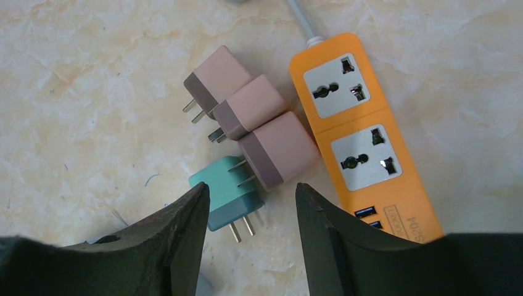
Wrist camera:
Q: If detections are sorted by top-left-origin y in descending order, which comes first, the orange power strip at <364, 142> or the teal plug at <229, 194>?
a: the orange power strip
b: the teal plug
A: b
Q: If the orange power strip at <364, 142> is struck on the side facing away from the teal plug at <229, 194>, which way does it get knocked from the camera's view, left or right?
a: left
b: right
A: a
Q: Going by the picture, should the orange power strip at <364, 142> be shifted left or right to make it less off-centre?
a: left
b: right
A: a
Q: If a printer prints this photo starting from its bottom edge, which of the orange power strip at <364, 142> or the teal plug at <229, 194> gets printed first?
a: the teal plug
b: the orange power strip
A: a
